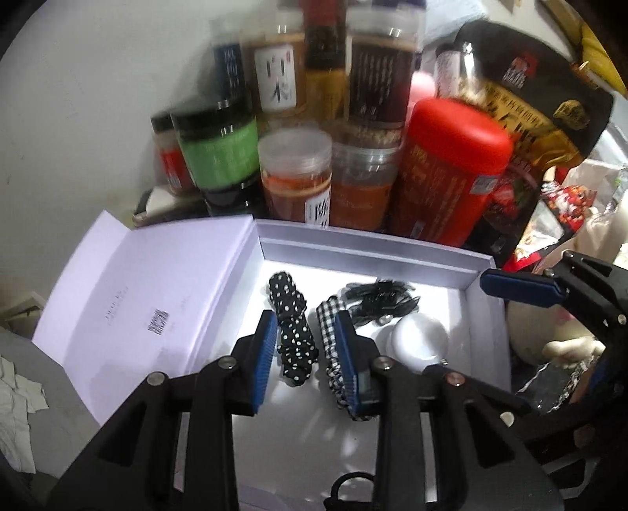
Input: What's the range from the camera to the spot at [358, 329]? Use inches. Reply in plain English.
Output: From the viewpoint of this photo, the spot at [358, 329] is 7.8 in away.
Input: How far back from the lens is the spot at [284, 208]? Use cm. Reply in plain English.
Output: The spot at [284, 208] sits 19.7 cm from the camera.
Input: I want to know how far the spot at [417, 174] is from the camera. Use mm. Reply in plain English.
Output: The depth of the spot at [417, 174] is 187 mm.
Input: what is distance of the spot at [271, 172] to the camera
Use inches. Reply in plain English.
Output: In this image, the depth of the spot at [271, 172] is roughly 6.9 in.
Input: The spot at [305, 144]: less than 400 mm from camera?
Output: yes
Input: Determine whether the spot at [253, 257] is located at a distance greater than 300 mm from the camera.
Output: no
